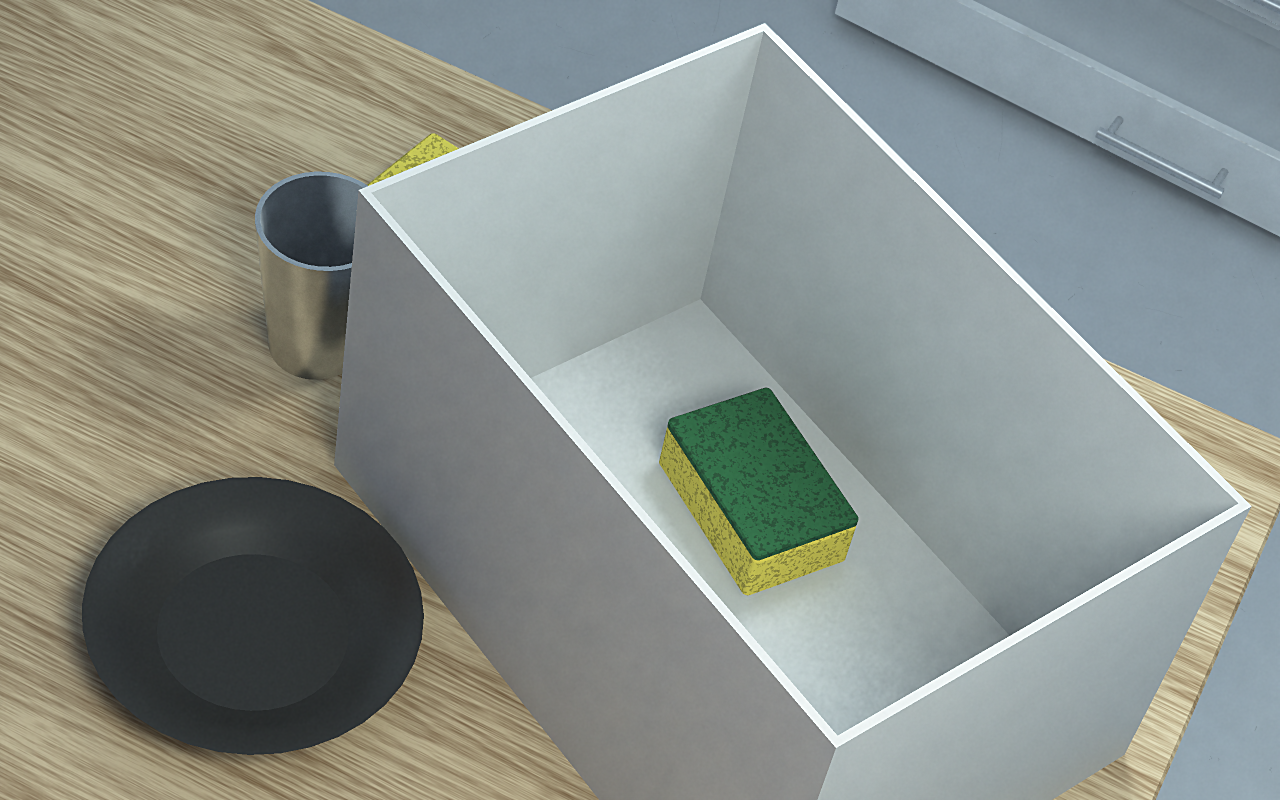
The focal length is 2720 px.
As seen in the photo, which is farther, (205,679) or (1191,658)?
(1191,658)

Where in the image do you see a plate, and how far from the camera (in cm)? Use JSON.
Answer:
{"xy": [252, 615], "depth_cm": 143.5}

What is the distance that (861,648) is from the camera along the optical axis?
147.8 centimetres

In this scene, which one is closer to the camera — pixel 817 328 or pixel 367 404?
pixel 367 404

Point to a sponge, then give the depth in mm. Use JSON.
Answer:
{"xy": [757, 490], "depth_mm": 1488}

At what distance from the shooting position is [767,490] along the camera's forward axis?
1489 mm

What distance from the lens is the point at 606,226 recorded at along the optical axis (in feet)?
4.93

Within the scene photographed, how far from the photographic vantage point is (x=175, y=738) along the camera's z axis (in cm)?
135.9

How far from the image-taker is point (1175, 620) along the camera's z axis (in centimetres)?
134.8

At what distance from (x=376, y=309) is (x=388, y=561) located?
14.9 centimetres

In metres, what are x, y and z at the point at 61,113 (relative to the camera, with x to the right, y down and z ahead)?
(-0.352, -0.175, 1.655)

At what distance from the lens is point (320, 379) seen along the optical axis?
5.084 ft

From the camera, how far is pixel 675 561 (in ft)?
4.02

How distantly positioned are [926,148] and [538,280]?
1.20m

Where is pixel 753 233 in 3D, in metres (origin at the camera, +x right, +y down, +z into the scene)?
(0.065, -0.095, 1.551)

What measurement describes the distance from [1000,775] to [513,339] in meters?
0.38

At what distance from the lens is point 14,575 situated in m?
1.44

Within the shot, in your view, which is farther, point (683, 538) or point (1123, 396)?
point (683, 538)

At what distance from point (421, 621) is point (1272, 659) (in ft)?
3.57
